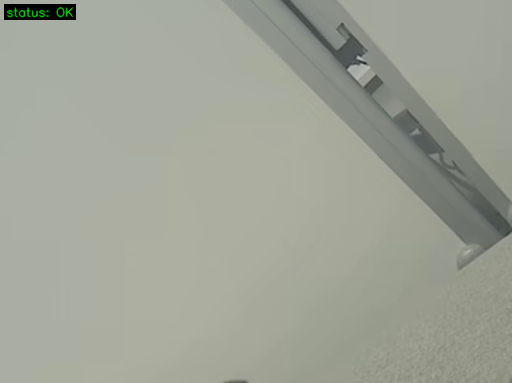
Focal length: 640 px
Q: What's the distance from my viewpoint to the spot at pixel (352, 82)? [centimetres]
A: About 65.8 cm
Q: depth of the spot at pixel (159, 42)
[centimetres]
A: About 67.4 cm
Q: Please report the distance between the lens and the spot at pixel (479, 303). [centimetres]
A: About 35.5 cm
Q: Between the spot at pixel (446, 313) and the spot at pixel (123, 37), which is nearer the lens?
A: The spot at pixel (446, 313)
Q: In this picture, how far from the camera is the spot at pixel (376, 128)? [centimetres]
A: About 66.6 cm
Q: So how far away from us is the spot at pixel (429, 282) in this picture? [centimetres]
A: About 71.4 cm
